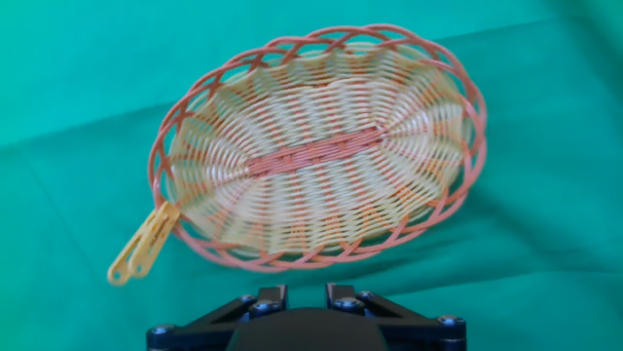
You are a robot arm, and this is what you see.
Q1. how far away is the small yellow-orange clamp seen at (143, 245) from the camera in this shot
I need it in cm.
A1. Around 26.1 cm

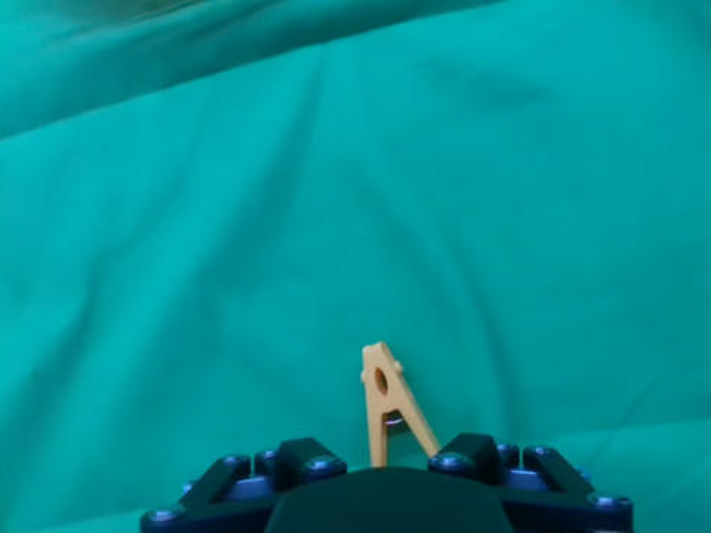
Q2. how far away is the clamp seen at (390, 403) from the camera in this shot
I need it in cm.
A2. Around 26.9 cm

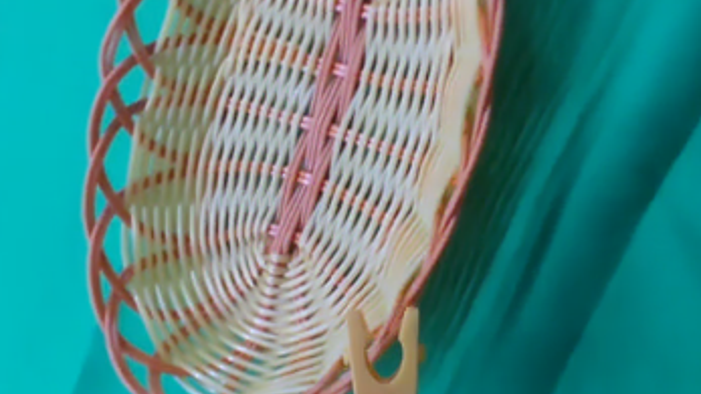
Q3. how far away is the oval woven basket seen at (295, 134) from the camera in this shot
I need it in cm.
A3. Around 32.1 cm

